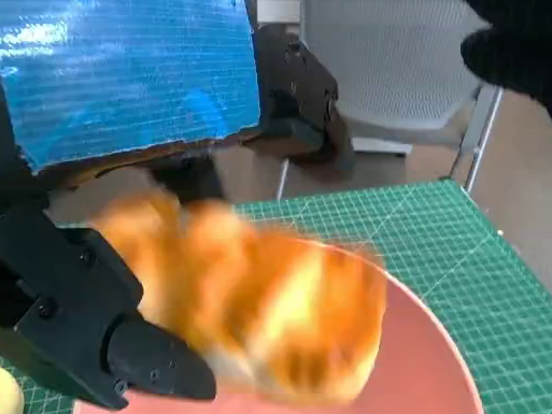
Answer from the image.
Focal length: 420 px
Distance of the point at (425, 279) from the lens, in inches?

Roughly 15.3 inches.

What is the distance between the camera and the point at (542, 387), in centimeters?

Roughly 31.5 centimeters from the viewpoint.

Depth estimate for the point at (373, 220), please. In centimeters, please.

The point at (373, 220) sits about 44.7 centimeters away.

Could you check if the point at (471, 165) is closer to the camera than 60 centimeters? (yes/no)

no

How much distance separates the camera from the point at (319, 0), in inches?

It's about 37.1 inches away.

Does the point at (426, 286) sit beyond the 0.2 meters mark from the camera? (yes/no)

yes

